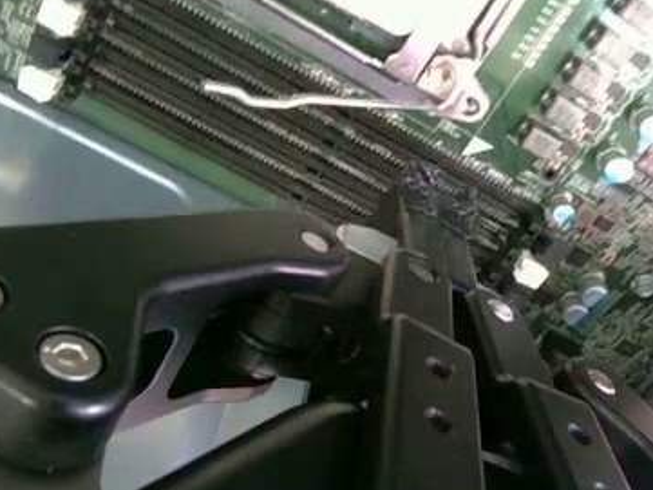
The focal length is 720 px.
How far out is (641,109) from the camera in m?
0.196

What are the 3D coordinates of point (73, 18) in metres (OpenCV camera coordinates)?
(-0.064, -0.057, 0.187)

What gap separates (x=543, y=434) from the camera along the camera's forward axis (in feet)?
0.290

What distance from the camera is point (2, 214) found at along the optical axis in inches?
8.86

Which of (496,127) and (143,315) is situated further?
(496,127)

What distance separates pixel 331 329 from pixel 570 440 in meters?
0.039

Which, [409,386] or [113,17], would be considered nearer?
[409,386]

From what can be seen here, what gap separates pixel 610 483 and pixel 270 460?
4.1 centimetres

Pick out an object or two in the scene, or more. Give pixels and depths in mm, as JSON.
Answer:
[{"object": "thin silvery metal cpu cover", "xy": [411, 42], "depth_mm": 188}]

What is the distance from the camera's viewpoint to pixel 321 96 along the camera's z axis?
0.205 metres

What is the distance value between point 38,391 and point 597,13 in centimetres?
17.0

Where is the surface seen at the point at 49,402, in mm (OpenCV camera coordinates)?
(-25, 14, 67)

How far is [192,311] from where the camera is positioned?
95mm

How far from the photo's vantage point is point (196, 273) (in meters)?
0.093

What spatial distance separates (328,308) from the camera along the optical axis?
0.108 meters

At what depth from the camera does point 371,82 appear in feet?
0.662

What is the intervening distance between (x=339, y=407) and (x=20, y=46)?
0.169 m
